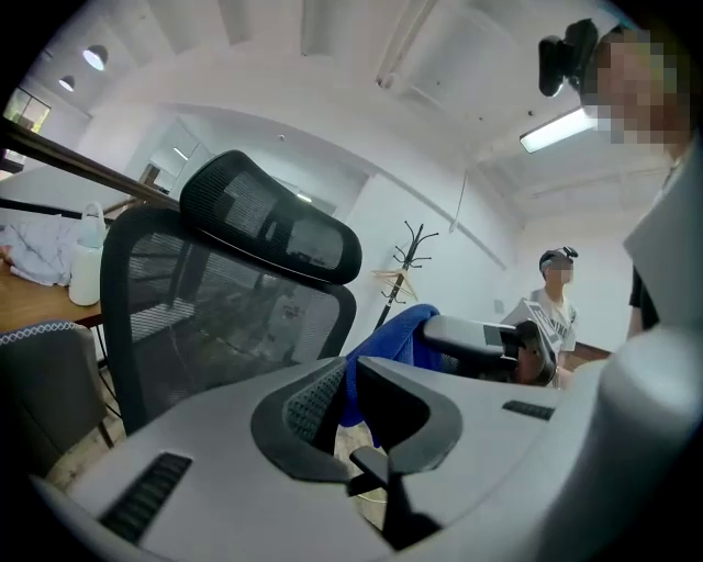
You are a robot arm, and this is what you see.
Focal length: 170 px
### How far back from the lens is the coat stand at pixel [409, 257]?
A: 1.33 meters
B: 6.03 meters
C: 2.83 meters
A

### The headrest at pixel [268, 226]: less than 0.14 meters from camera?
A: No
B: Yes
A

### Estimate the distance between the camera and the point at [426, 242].
A: 1.63 meters
B: 3.56 meters
C: 0.75 meters
D: 7.77 meters
A

### Estimate how far from the lens the point at [363, 215] is.
A: 5.88 meters
B: 2.97 meters
C: 1.50 meters
D: 0.76 meters
C

### Tell me how far into the scene the point at [267, 227] sits, measured from the camera.
A: 0.57 meters
B: 0.27 meters
B

### Report the depth value at the point at [311, 181].
A: 1.67 meters
B: 3.09 meters
C: 0.49 meters
D: 0.90 meters
B

